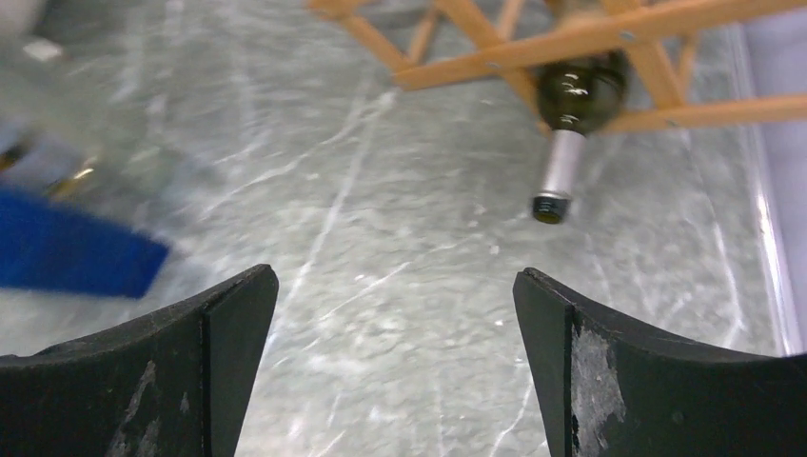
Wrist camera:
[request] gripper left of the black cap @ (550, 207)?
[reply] yes
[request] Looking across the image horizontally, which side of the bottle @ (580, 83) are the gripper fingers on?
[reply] left
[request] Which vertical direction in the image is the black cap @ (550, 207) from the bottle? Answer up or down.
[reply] down
